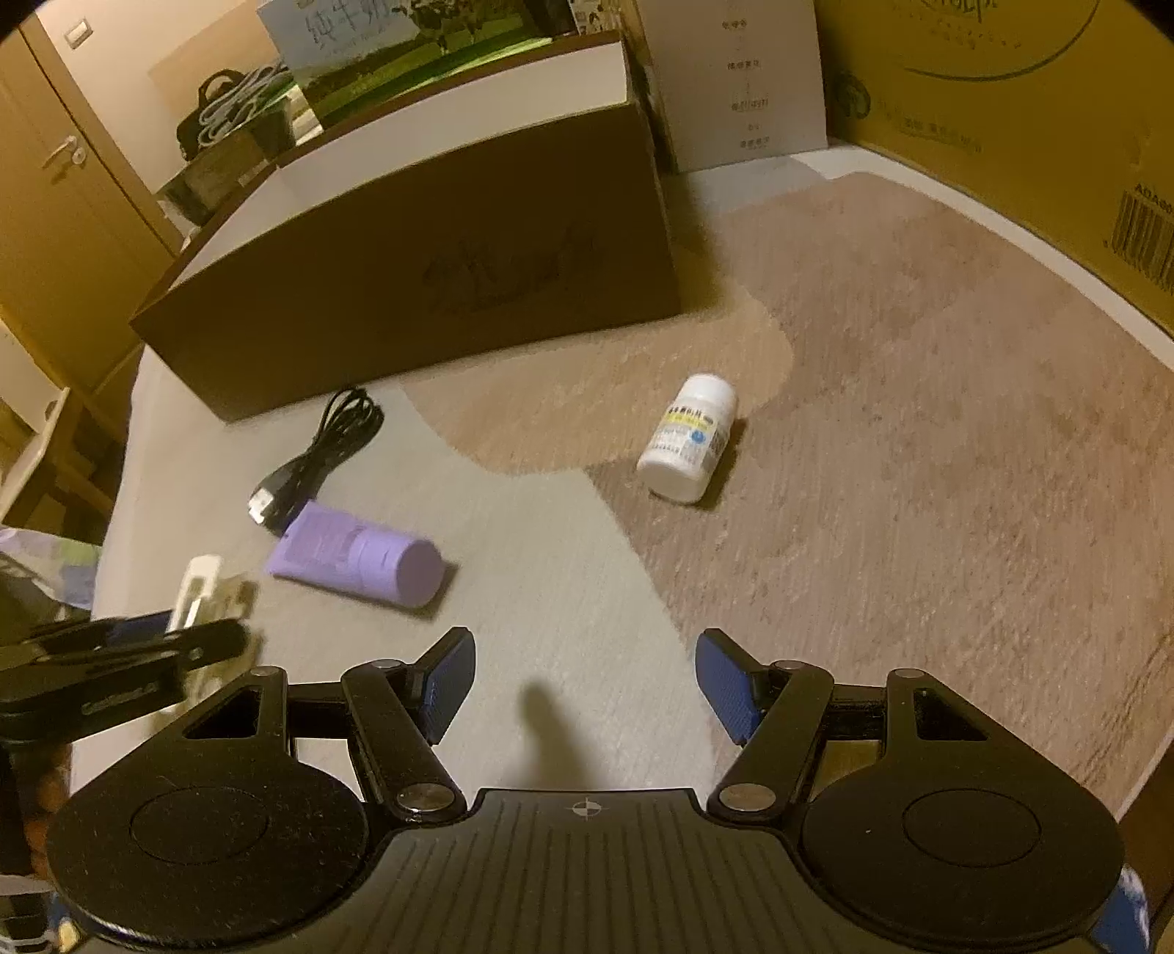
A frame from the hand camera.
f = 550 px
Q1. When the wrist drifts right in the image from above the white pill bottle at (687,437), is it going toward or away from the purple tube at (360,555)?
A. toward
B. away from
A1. B.

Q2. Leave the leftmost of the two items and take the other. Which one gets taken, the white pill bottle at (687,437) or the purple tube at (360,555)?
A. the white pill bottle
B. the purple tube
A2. A.

